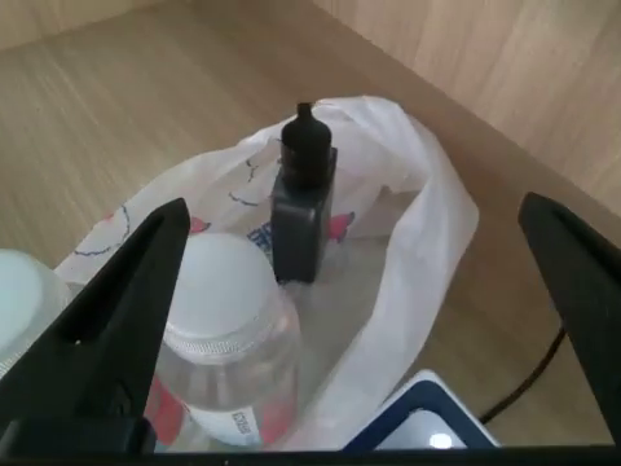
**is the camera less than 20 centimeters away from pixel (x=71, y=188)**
nope

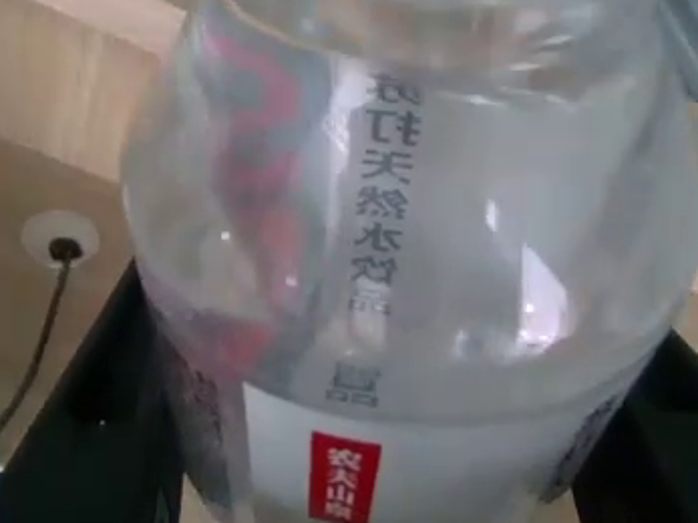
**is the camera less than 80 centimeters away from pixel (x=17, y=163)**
yep

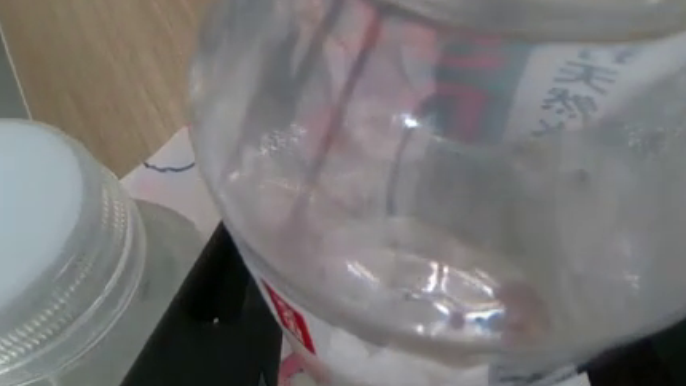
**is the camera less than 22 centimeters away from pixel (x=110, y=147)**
nope

